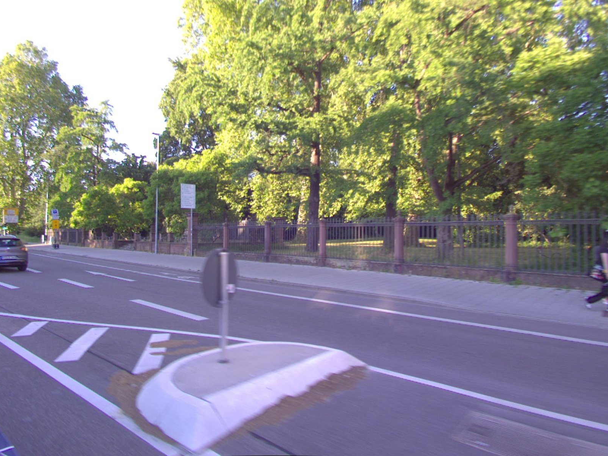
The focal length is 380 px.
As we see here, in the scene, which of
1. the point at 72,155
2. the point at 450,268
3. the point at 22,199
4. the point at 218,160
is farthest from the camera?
the point at 22,199

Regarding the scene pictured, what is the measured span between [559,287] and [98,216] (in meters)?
36.4

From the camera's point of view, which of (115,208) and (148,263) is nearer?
(148,263)

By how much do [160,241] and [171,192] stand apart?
3752 mm

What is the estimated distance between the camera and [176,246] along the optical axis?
25623mm

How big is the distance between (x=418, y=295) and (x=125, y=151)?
167 ft

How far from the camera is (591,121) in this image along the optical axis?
31.7 feet

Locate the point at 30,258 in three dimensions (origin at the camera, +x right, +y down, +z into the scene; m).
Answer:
(-10.63, 1.18, 14.03)

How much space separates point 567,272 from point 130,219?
36470 millimetres

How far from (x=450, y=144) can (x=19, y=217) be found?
2572 inches

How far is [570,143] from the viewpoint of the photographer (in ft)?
33.6

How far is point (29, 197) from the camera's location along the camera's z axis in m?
53.5

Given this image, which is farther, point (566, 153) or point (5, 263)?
point (5, 263)

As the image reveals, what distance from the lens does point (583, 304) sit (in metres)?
8.53

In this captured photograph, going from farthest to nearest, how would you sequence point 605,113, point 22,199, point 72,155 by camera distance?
point 22,199 → point 72,155 → point 605,113

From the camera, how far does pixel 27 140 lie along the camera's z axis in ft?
163

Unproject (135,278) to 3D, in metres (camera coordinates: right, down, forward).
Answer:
(-6.28, 1.82, 13.67)

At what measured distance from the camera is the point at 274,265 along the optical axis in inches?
707

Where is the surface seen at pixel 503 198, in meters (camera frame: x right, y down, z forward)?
(19.44, -2.78, 38.63)

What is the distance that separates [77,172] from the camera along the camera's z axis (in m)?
44.2

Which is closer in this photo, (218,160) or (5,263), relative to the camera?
(5,263)

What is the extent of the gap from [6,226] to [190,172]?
158 feet

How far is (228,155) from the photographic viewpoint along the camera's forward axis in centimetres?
2604
